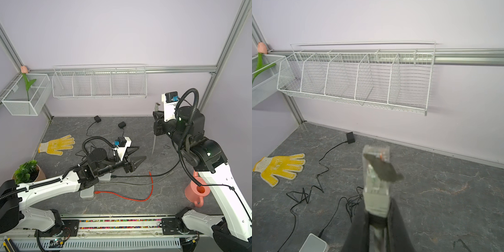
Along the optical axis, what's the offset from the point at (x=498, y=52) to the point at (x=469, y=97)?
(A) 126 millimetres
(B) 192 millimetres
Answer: A
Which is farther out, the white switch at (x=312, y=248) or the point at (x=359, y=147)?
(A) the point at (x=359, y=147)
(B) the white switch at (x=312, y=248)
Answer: A
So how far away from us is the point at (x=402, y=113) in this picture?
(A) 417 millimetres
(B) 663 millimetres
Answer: B
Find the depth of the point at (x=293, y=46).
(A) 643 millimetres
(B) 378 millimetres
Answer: A
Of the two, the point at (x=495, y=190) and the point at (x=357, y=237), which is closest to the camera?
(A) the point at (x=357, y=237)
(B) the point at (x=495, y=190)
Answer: A
